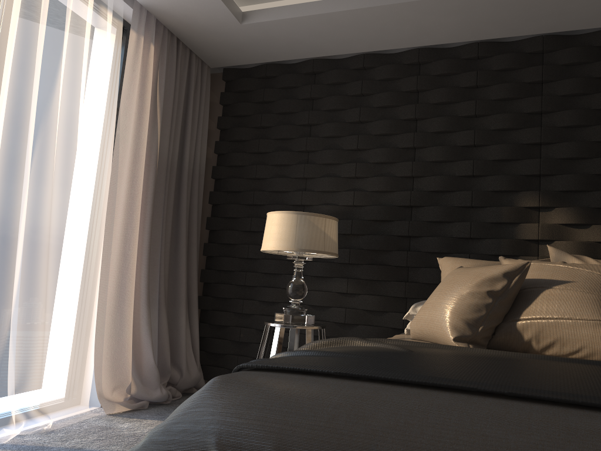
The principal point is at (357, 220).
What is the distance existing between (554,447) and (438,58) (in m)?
2.93

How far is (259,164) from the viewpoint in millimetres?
3900

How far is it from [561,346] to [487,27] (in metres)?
2.09

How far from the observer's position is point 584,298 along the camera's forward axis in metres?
2.03

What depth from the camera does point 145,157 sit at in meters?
3.29

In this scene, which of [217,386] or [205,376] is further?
[205,376]

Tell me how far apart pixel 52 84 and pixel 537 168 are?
2.72 metres

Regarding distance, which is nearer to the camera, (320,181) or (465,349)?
(465,349)

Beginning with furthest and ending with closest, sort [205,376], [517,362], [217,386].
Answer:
[205,376] > [517,362] > [217,386]

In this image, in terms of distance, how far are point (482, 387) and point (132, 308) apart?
254 cm

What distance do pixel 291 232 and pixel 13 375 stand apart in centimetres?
148

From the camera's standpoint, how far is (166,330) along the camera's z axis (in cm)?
344

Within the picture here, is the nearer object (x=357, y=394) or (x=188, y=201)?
(x=357, y=394)

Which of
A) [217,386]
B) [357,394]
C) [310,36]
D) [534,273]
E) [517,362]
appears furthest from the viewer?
[310,36]

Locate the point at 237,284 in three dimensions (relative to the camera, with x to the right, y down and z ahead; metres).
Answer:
(-0.88, 0.47, 3.77)

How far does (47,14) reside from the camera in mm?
2541

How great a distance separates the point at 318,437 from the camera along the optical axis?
1143 mm

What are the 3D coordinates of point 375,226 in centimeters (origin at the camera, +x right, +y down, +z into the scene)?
(12, 4, 348)

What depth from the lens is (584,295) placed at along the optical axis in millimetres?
2035

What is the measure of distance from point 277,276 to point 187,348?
794 mm

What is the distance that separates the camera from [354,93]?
3662 mm

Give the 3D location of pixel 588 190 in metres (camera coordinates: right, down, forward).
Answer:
(1.35, -0.17, 3.02)

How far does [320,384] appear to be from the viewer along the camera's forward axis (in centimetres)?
133
